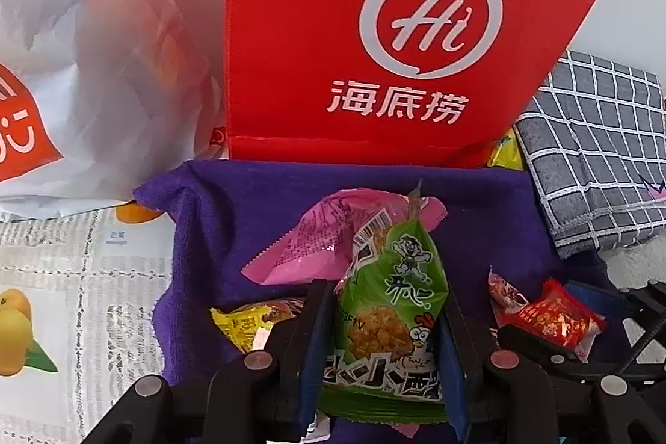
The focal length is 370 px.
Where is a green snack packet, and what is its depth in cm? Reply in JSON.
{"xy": [384, 376], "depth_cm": 9.7}
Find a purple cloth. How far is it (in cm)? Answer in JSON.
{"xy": [230, 210], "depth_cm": 24.0}
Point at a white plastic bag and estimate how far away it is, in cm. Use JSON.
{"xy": [109, 104], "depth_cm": 15.6}
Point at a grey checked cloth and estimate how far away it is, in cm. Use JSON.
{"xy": [594, 132], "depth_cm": 36.6}
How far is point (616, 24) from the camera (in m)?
0.360
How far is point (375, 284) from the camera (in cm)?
10.7
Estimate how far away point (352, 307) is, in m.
0.106
